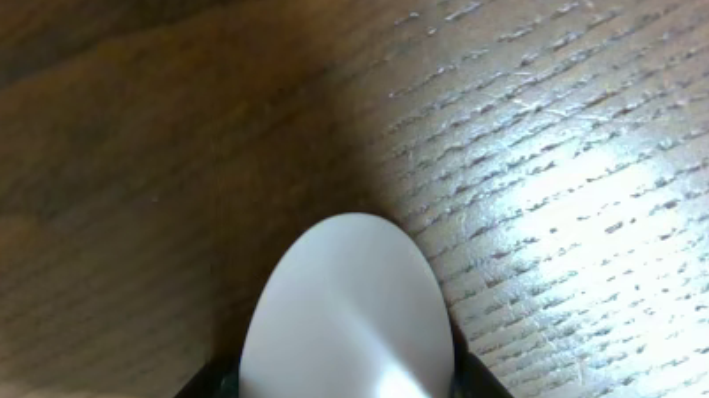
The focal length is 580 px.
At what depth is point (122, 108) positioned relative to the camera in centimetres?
7.5

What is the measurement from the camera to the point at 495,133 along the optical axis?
0.080 metres

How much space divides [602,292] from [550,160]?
2.5 centimetres

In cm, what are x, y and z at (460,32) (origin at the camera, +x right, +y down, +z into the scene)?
(1.4, -2.1, 7.4)

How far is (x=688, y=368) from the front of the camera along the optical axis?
0.331ft

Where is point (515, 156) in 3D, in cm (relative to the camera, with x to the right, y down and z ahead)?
(2.3, -0.6, 8.2)

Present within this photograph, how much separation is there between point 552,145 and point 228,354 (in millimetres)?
60

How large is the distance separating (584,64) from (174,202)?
59 mm

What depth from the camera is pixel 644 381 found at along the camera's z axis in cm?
10.2

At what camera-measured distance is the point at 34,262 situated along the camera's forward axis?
0.085m

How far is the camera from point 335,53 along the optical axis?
2.92 inches

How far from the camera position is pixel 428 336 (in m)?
0.086

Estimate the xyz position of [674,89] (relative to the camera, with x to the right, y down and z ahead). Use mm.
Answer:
(43, -15, 79)

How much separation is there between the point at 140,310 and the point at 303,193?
0.108ft

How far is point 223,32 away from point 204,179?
0.068 ft

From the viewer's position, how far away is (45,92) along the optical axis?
0.242ft

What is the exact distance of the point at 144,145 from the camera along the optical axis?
78mm

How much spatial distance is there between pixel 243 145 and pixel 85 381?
51mm
